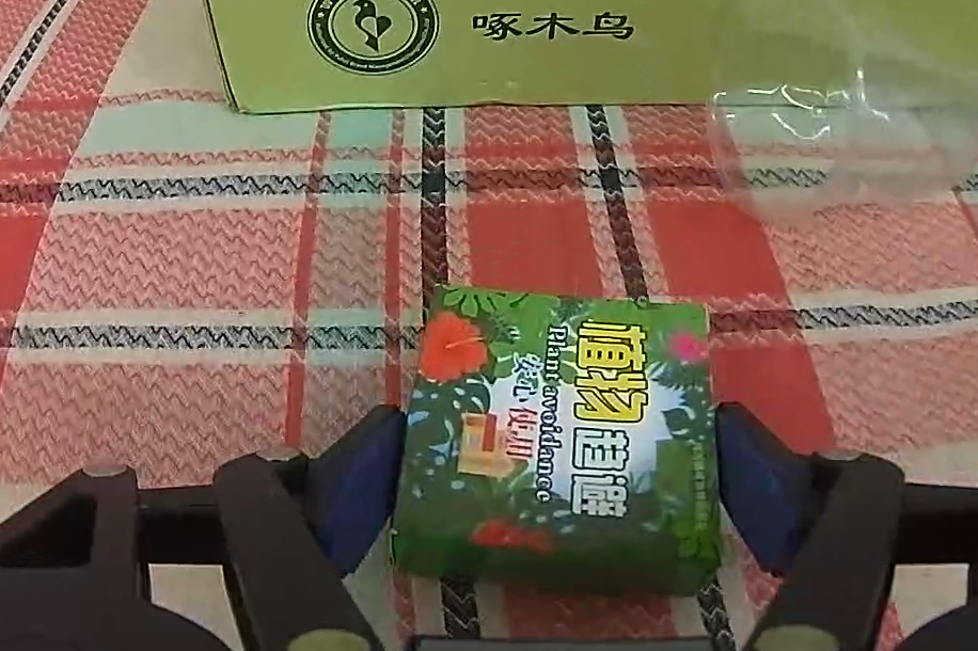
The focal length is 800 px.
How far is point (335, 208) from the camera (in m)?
0.21
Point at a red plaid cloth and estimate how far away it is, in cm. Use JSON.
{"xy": [37, 273], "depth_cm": 18.0}
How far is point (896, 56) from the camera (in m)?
0.24
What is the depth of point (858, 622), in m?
0.06
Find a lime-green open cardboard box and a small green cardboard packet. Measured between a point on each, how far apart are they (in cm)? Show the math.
Lime-green open cardboard box: pixel (635, 4), depth ~ 21.6 cm
Small green cardboard packet: pixel (561, 439), depth ~ 13.3 cm
Offset across the image ~ 10.0 cm
Depth offset = 21.6 - 13.3 = 8.3 cm
Distance = sqrt(offset across the image**2 + depth offset**2) = sqrt(10.0**2 + 8.3**2) = 13.0 cm
